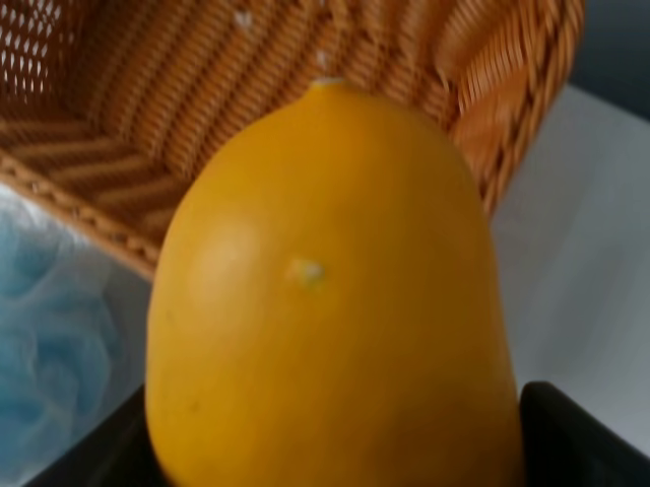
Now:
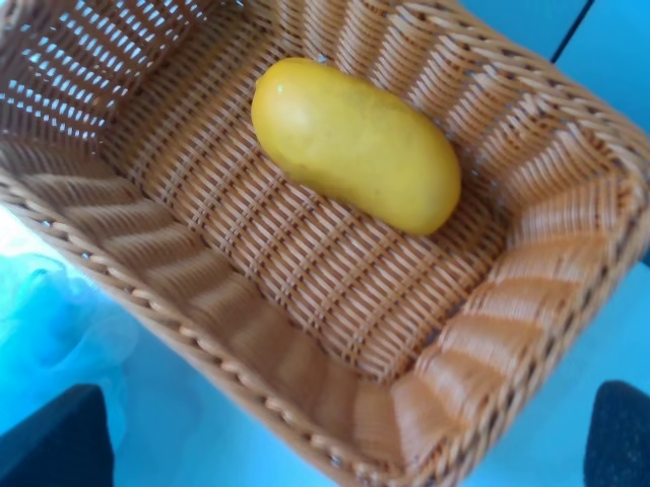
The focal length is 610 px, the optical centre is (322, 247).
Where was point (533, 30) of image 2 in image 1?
out of view
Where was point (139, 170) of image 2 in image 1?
[96, 111]
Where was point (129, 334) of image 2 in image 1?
[103, 266]
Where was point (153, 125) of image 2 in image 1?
[99, 67]
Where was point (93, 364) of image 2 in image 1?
[68, 295]
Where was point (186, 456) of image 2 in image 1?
hidden
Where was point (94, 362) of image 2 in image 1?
[68, 293]
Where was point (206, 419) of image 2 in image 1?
hidden
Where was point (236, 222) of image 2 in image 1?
[189, 146]
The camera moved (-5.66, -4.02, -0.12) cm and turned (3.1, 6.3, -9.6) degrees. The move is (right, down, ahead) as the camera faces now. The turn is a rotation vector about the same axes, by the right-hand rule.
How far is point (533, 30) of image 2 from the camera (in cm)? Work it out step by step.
Match in image 1: out of view, so can't triangulate
Estimated depth ~ 36.8 cm
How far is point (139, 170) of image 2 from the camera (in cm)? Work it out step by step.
Match in image 1: (96, 111)
Lens distortion: small
With the camera's turn undone = (96, 111) rotated by (-3.1, -6.3, 9.6) degrees = (44, 97)
Shift in x = 44 - 139 = -95 px
Pixels from centre = 44 - 322 = -278 px
Depth = (focal length * move right - pixels from centre * move ahead) / shift = (610 * (-5.66) - (-278) * (-0.12)) / (-95) = (-3452.6 - 33.36) / (-95) = -3485.96 / (-95) = 36.7 cm
